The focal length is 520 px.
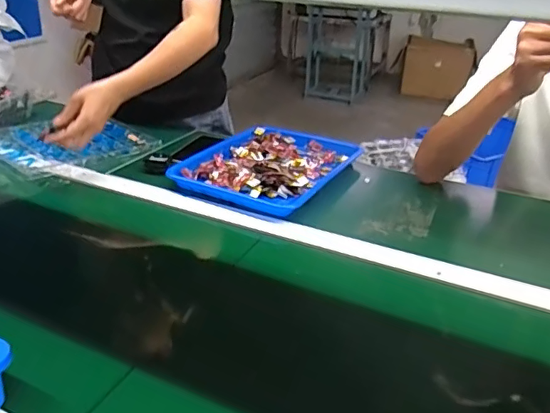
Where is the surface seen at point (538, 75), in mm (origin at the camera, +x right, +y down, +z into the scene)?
(329, -163, 656)

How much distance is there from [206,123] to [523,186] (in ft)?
2.078

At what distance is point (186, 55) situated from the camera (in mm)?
911

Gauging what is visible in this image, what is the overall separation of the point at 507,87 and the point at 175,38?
536mm

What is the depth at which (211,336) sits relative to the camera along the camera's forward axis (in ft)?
4.468

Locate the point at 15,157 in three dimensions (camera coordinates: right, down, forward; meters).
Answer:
(-0.463, -0.087, 0.908)

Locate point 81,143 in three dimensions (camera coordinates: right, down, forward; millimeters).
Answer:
(-316, -103, 835)

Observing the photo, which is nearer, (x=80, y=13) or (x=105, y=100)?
(x=105, y=100)

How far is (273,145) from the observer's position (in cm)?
97.1

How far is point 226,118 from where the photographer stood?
1.147 meters

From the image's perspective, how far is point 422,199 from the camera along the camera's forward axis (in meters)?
0.847

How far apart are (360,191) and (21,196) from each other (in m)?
0.855

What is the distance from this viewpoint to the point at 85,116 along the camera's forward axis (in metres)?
0.819

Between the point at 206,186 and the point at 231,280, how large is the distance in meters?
0.548

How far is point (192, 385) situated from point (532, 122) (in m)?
1.021

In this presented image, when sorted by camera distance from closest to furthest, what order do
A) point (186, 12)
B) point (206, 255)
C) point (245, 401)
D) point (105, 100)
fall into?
point (105, 100) → point (186, 12) → point (206, 255) → point (245, 401)

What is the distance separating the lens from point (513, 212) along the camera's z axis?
936 mm

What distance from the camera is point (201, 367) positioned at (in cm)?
136.5

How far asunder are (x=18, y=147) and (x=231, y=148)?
1.295ft

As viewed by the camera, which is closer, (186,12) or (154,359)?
(186,12)

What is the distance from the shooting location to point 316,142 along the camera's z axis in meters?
1.003

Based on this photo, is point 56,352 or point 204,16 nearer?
point 204,16

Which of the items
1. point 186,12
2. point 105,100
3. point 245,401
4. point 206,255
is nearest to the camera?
point 105,100
